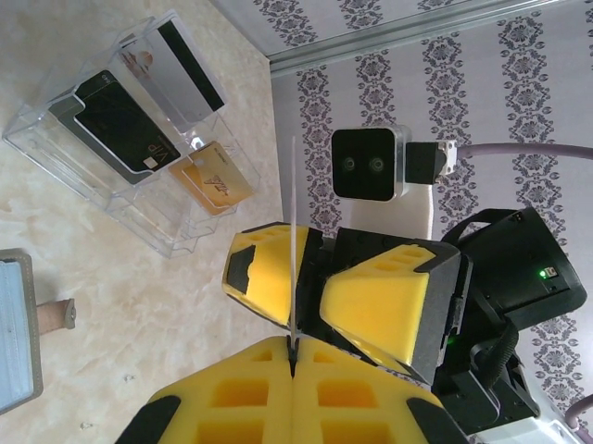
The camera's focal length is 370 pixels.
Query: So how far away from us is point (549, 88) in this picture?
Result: 642 mm.
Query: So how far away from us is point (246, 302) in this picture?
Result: 182 mm.
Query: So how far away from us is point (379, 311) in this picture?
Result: 133 mm.
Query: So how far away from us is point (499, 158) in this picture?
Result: 671 mm.
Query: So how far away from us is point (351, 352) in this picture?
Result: 196 mm.
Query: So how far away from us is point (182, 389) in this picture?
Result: 65 mm.
